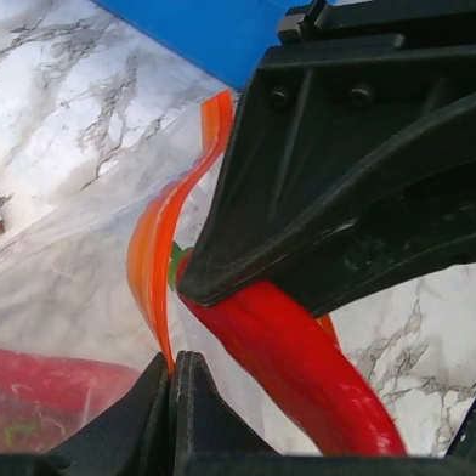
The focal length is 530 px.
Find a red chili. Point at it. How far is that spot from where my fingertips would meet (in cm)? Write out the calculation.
Where the fingertips would meet: pixel (175, 363), depth ≈ 14.9 cm
Red chili: pixel (266, 328), depth ≈ 15.8 cm
Ahead = object depth - fingertip depth = 15.8 - 14.9 = 0.9 cm
Right of the fingertips ≈ 2.7 cm
Down from the fingertips ≈ -0.9 cm
Distance = √(ahead² + right² + down²) = √(0.9² + 2.7² + (-0.9)²) = 3.0 cm
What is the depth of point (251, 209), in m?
0.165
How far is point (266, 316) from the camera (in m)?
0.159
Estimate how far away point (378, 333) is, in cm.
42.3
